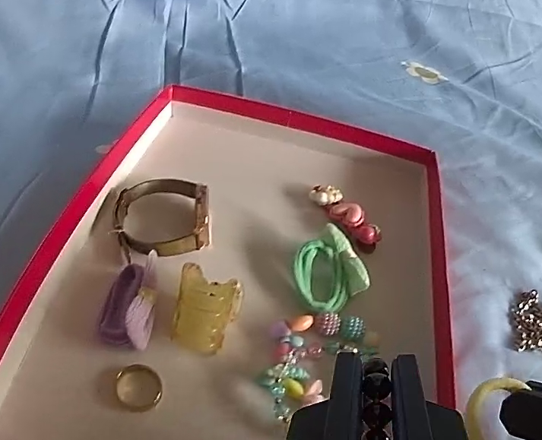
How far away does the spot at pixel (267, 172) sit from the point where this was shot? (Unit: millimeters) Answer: I'd say 328mm.
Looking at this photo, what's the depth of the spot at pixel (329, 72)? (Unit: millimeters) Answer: Close to 425mm.
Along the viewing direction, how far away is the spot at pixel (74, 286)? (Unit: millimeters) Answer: It's 238mm away.
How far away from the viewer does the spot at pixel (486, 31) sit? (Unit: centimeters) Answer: 49.9cm.
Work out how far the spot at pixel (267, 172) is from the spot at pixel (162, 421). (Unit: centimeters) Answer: Close to 18.7cm.
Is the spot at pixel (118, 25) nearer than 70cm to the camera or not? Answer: yes
